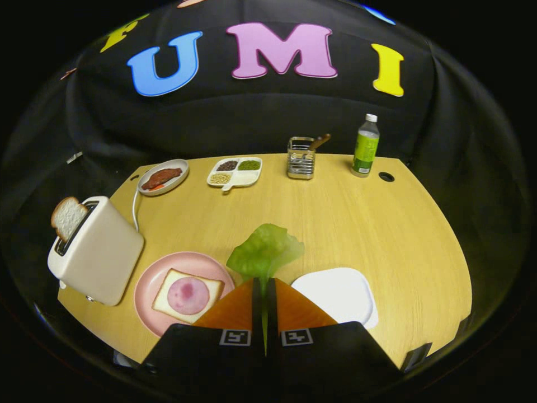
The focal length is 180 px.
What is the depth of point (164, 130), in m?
0.602
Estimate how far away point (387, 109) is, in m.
0.518
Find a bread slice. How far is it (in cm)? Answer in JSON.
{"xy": [215, 286], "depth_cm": 27.1}
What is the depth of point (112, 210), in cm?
25.9
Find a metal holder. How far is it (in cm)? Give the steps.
Position in the image: (300, 155)
Endpoints: (287, 157), (315, 157)
Apparent size = 315 - 287 = 28 px
Real size ≈ 7.5 cm
Depth = focal length × real size / apparent size = 180 × 7.5 / 28 = 48.2 cm
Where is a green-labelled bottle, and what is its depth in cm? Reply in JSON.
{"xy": [367, 137], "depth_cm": 40.0}
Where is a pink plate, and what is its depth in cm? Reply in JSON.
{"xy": [193, 263], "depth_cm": 30.7}
